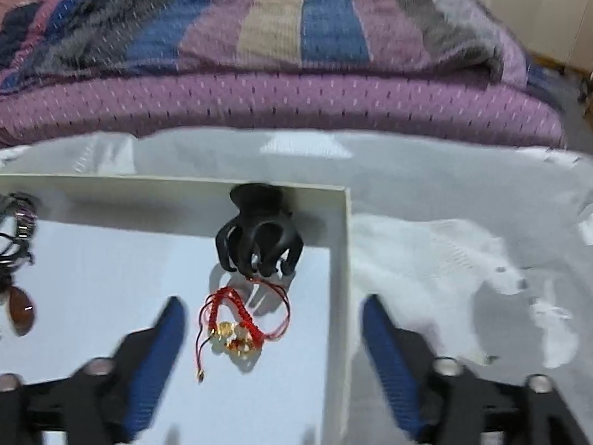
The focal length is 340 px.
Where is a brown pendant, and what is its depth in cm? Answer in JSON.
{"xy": [22, 315], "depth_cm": 18.7}
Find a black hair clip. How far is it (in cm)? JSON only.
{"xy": [250, 244], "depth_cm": 18.9}
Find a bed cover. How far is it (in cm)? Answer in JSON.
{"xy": [564, 222], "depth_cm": 21.1}
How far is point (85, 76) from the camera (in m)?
0.850
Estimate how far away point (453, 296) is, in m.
0.191
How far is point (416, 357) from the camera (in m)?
0.080
